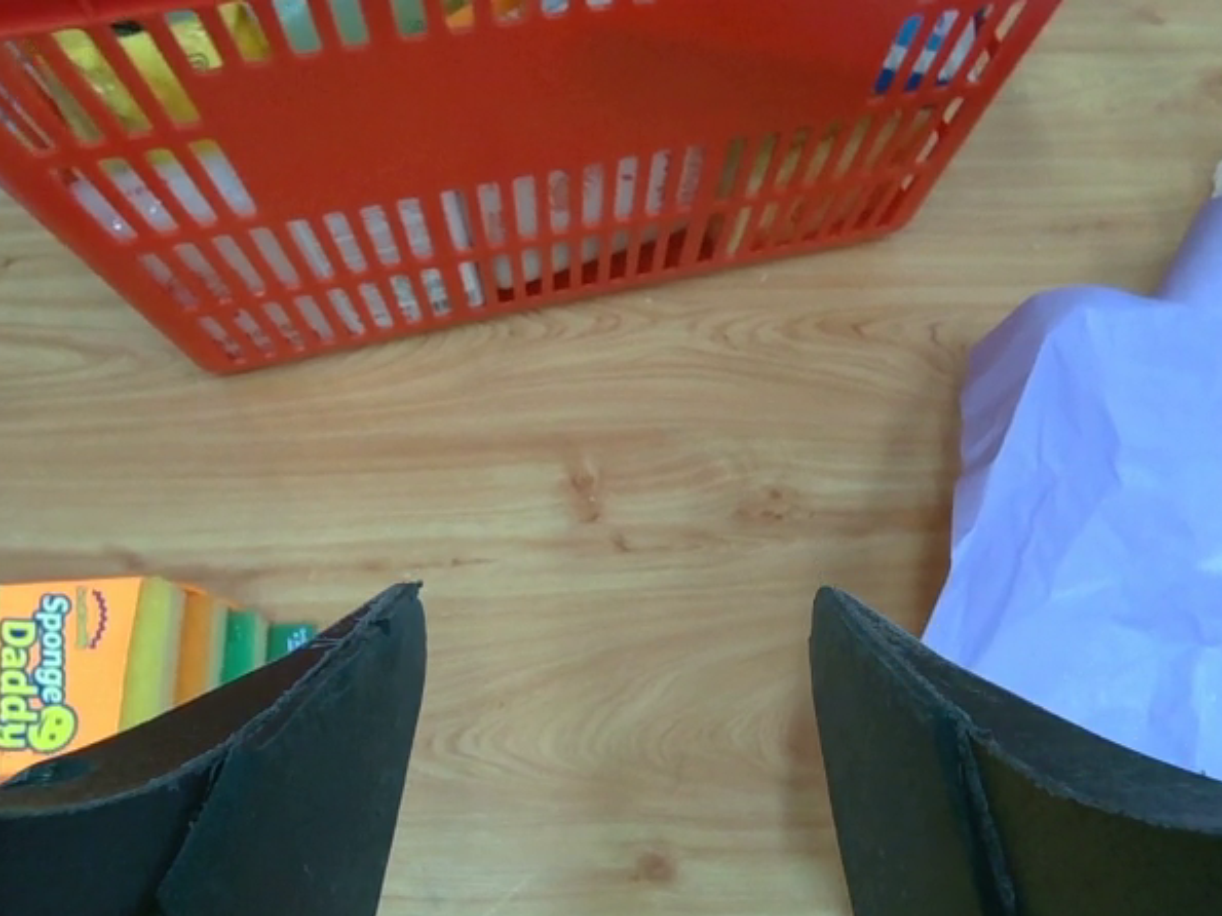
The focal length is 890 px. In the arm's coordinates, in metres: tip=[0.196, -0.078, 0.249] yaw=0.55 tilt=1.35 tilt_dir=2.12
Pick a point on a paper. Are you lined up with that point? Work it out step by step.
Paper: at (1208, 590)
Where the gripper would land, going straight down: (605, 802)
Error right in the image ≈ 0.238 m
Error up in the image ≈ 0.074 m
Image right, in the arm's axes = (cos(yaw), sin(yaw)) = (cos(0.55), sin(0.55)) = (0.853, 0.523)
Image up, in the arm's axes = (-sin(yaw), cos(yaw)) = (-0.523, 0.853)
Move = error right × image right + error up × image up = 0.238 × (0.853, 0.523) + 0.074 × (-0.523, 0.853) = (0.164, 0.188) m
Target = tip + move = (0.196, -0.078) + (0.164, 0.188) = (0.360, 0.110) m
Distance to move = √(0.164² + 0.188²) = 0.249 m
Lined up (within 0.02 m)? 0.249 ≥ 0.02, so no
